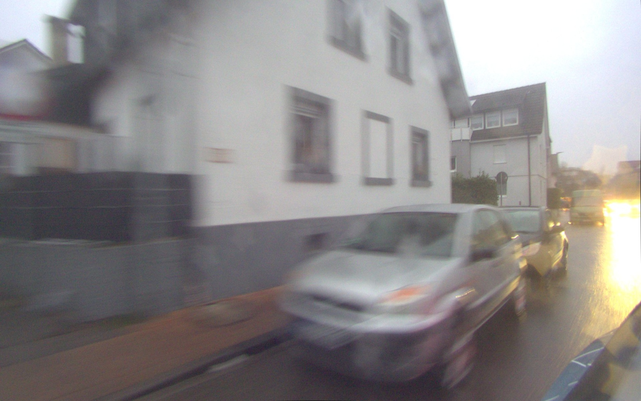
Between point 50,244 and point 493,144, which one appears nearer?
point 50,244

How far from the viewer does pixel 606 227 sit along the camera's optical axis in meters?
19.5

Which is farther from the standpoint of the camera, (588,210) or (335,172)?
(588,210)

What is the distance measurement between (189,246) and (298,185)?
86.8 inches

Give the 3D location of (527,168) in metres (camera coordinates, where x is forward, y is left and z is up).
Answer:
(24.52, -15.68, 1.97)

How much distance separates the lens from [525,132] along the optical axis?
79.8 ft

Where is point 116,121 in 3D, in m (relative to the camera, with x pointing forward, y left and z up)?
(7.48, 4.52, 1.63)

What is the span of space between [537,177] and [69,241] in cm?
2783

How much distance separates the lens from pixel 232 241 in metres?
4.95

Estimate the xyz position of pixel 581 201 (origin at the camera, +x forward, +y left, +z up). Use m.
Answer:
(24.58, -19.69, -0.35)

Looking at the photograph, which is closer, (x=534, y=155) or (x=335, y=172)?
(x=335, y=172)

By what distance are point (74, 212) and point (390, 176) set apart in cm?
647

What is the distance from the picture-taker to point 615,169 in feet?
236

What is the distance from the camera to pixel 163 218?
4244 mm

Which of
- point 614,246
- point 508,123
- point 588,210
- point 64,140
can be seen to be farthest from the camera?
point 508,123

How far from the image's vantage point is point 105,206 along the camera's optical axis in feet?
12.7

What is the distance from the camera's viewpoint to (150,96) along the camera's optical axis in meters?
3.93

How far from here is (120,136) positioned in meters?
7.27

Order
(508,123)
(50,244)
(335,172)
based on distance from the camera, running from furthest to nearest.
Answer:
(508,123)
(335,172)
(50,244)

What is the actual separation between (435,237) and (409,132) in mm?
4605

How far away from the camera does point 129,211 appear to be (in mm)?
3960

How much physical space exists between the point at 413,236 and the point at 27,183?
857cm

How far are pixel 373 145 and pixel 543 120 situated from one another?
903 inches
